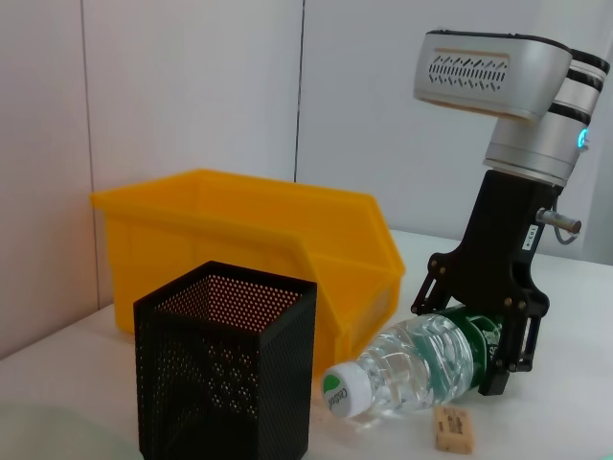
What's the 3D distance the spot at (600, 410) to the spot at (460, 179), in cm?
42.4
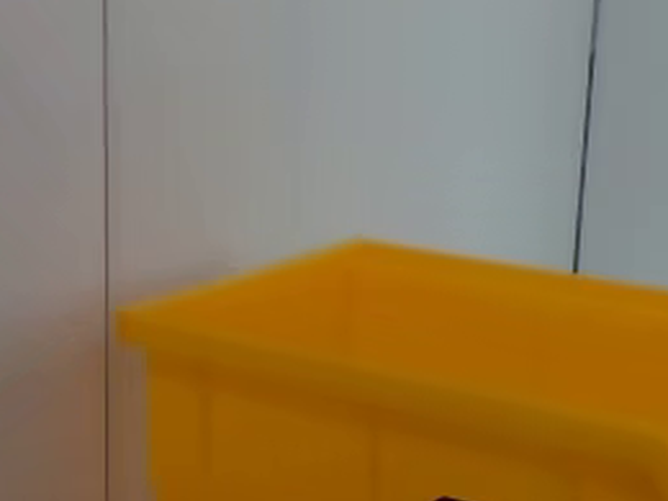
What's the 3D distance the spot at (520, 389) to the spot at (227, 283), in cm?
11.1
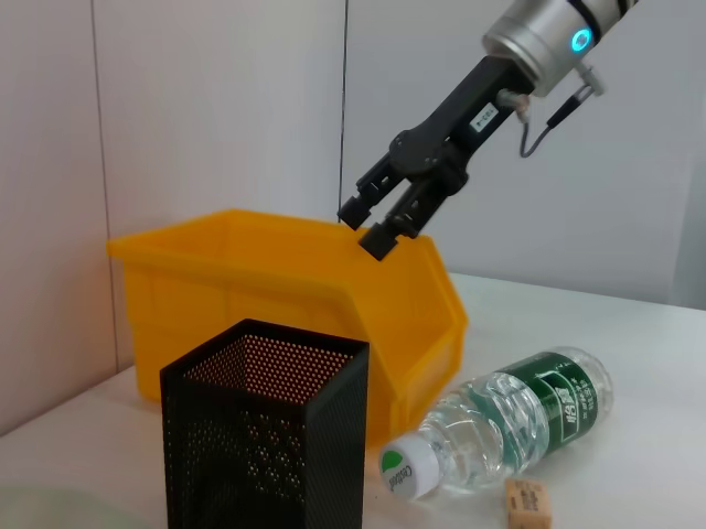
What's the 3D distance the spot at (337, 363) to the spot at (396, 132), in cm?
54.3
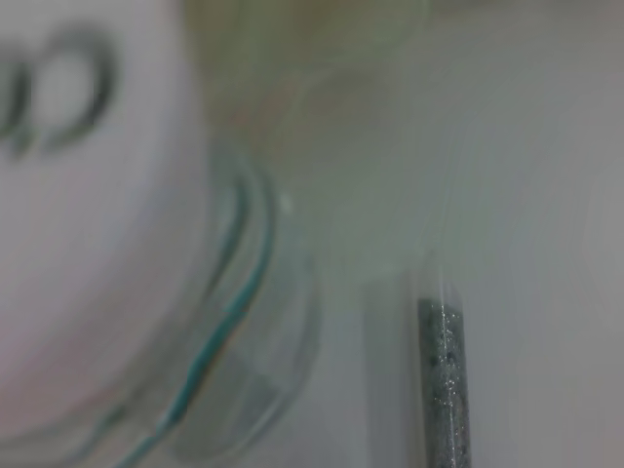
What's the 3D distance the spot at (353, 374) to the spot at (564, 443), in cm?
7.3
